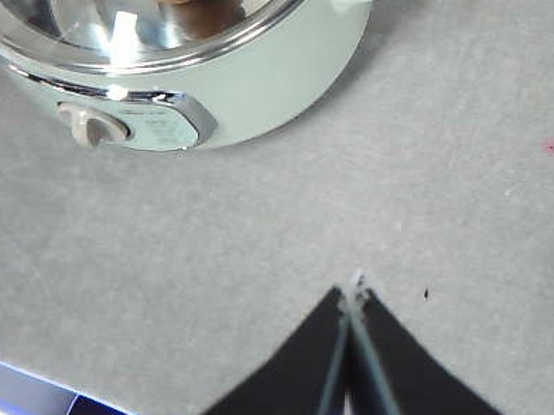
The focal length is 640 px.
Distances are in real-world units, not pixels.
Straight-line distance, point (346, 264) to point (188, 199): 11.9 cm.
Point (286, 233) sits 43.5 cm from the camera.
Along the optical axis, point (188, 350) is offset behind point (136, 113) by 7.0 cm.
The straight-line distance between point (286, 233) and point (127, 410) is 14.8 cm.
